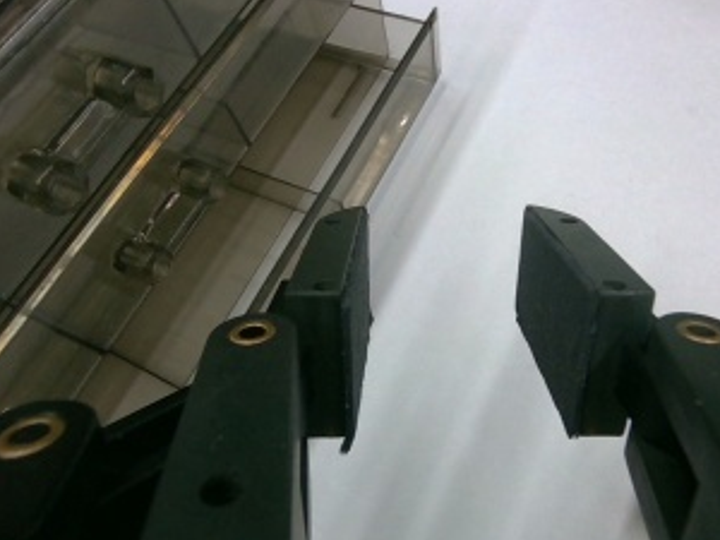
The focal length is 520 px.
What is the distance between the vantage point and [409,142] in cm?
20.1

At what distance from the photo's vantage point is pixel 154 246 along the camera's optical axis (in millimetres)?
132

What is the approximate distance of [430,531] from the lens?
142 millimetres

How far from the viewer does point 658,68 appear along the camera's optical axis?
195 mm

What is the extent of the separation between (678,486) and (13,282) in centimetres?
12.2

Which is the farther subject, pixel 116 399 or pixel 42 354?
pixel 116 399

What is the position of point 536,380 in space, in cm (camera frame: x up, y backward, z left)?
(-3.4, -15.4, -5.4)

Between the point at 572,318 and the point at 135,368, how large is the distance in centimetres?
14.8

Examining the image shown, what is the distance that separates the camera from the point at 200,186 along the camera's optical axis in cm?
13.8

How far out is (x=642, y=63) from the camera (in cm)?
19.7

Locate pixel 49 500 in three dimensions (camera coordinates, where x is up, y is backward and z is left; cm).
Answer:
(-2.3, -5.4, 3.1)

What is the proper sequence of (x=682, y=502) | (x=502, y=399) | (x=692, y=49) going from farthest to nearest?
(x=692, y=49) > (x=502, y=399) > (x=682, y=502)

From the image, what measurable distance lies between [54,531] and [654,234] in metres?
0.175

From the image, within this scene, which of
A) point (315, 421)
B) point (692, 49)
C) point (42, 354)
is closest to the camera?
point (315, 421)

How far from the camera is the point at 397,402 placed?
159mm

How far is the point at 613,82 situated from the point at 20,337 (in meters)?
0.208

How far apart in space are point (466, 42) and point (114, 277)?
6.63 inches

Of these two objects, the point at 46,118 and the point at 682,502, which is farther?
the point at 46,118

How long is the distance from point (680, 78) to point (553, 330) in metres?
0.164

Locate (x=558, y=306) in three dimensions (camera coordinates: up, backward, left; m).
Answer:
(-0.006, -0.084, -0.033)

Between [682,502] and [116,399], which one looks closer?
[682,502]

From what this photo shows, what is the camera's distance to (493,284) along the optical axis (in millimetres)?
170

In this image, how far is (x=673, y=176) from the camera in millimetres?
174
